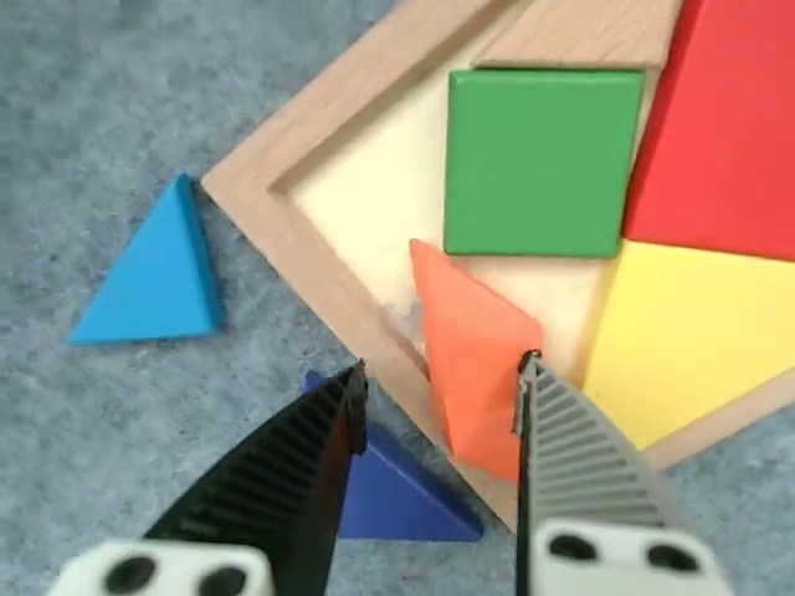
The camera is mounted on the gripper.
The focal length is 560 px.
- Which one is less deep in the scene, the dark blue triangle seen at column 399, row 496 or the light blue triangle seen at column 155, row 279?
- the light blue triangle
- need width of the green square seen at column 545, row 160
- about 3.5 centimeters
